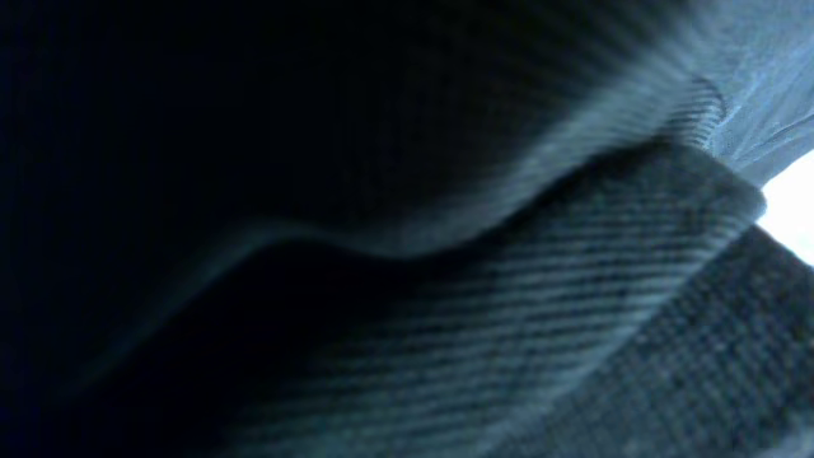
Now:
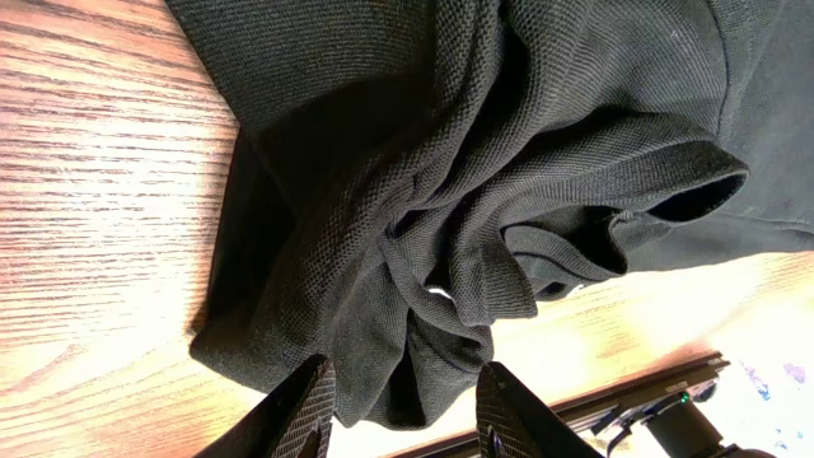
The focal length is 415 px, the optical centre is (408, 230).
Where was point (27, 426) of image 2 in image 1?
out of view
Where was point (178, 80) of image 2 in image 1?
out of view
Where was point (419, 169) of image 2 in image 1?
moved
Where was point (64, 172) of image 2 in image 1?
out of view
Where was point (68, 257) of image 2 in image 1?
out of view
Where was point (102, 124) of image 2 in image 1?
out of view
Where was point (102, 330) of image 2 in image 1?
out of view
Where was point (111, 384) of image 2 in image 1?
out of view
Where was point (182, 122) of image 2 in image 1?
out of view
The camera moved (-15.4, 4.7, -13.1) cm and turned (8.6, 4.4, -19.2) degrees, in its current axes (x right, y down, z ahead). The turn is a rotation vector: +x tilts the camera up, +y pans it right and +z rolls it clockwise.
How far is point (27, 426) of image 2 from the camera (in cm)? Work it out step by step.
In image 1: out of view, so can't triangulate
Depth: about 15.4 cm
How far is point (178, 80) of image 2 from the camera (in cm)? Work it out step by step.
In image 1: out of view, so can't triangulate
Depth: about 9.5 cm
